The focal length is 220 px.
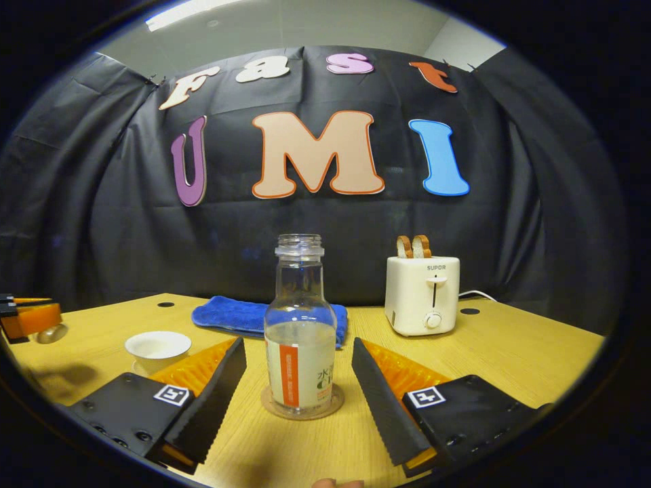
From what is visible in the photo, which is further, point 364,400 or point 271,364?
point 364,400

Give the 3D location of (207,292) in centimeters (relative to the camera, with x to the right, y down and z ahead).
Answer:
(-40.0, 18.7, 64.1)

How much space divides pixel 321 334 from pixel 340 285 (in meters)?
0.465

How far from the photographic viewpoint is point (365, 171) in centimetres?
59.5

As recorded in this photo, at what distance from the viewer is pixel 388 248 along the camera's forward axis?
0.607 meters

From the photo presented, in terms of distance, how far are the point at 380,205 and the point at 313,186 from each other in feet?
0.664

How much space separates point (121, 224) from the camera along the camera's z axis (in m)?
0.655

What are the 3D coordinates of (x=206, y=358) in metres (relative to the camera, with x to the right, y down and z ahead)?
(-0.070, 0.078, 0.098)

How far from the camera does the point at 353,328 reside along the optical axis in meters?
0.463

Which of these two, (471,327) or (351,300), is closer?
(471,327)

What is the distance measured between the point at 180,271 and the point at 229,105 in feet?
2.417

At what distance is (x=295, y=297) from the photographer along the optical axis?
6.85 inches

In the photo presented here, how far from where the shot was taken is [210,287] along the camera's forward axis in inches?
25.15

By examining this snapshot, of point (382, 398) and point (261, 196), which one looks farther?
point (261, 196)

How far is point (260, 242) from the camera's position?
2.049ft

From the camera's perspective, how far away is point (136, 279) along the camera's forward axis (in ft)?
2.144

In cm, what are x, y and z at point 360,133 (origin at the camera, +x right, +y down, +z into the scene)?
(11.6, -39.1, 59.0)

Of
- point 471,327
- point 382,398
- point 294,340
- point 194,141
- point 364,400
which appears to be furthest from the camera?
point 194,141

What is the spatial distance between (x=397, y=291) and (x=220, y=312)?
15.14 inches

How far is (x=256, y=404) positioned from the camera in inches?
6.95

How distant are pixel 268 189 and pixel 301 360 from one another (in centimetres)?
56.2

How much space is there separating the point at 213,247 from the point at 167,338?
45.8 centimetres

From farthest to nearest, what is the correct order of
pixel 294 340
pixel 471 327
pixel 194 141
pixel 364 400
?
pixel 194 141 > pixel 471 327 > pixel 364 400 > pixel 294 340
